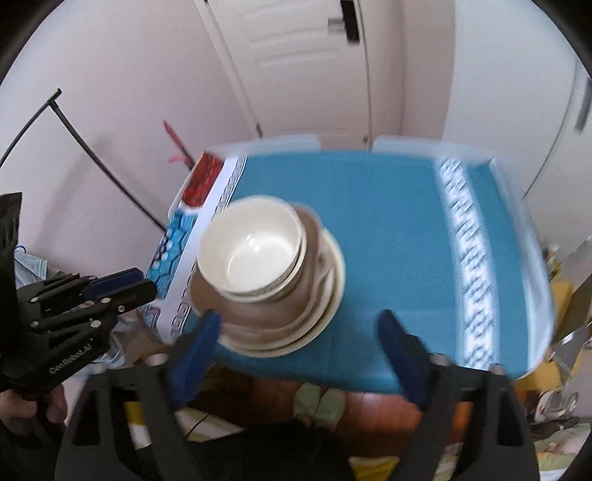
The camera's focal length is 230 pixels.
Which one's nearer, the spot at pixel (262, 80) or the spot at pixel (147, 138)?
For the spot at pixel (262, 80) versus the spot at pixel (147, 138), closer to the camera is the spot at pixel (147, 138).
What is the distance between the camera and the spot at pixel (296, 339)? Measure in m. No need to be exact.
From where the picture was taken, the spot at pixel (296, 339) is about 0.23 meters away.
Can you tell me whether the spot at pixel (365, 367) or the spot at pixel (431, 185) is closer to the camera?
Comparing the spot at pixel (365, 367) with the spot at pixel (431, 185), the nearer to the camera is the spot at pixel (365, 367).
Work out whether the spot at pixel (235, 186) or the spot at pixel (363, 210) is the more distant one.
As for the spot at pixel (235, 186) and the spot at pixel (363, 210), the farther away is the spot at pixel (235, 186).
